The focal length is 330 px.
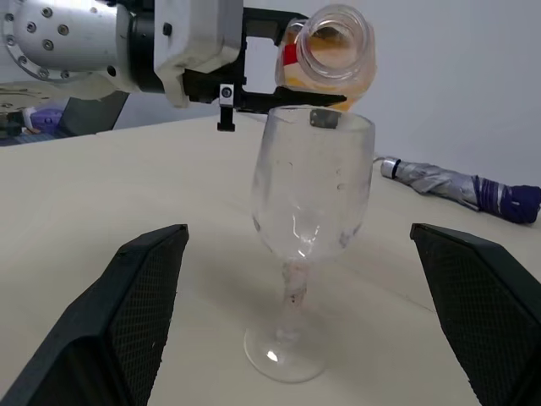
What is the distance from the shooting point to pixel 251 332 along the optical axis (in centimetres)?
26.2

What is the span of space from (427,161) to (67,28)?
59.5cm

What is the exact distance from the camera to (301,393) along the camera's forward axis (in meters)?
0.221

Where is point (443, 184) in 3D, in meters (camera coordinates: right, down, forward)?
(0.282, -0.028, 0.522)

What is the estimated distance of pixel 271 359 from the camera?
24.2 centimetres

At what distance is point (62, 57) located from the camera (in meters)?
0.187

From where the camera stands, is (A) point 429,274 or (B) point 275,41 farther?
(B) point 275,41

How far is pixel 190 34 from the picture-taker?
0.457 feet

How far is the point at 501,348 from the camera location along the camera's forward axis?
0.065 m

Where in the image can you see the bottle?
(329, 52)

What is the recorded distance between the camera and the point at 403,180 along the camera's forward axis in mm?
569

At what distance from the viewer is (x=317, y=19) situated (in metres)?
0.180

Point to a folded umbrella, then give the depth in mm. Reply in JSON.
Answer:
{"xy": [461, 189], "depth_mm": 507}

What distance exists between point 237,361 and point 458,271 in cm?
19.8

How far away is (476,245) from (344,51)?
147 millimetres

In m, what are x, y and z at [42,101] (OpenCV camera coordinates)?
(-0.145, -0.066, 0.216)

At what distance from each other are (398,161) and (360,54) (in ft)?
1.415

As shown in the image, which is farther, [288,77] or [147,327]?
[288,77]

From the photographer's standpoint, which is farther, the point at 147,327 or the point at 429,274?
the point at 429,274

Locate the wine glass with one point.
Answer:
(304, 220)
